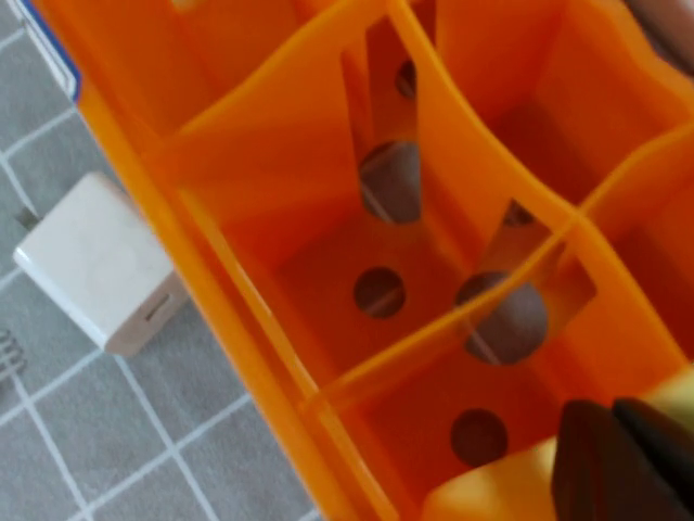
camera depth of the spot at pixel <143, 341>	0.26 m.
depth to the spot at pixel <76, 151>	0.28 m.
distance between the spot at pixel <143, 341> and the spot at pixel <399, 86>	0.14 m.
depth to the spot at pixel <399, 86>	0.26 m.
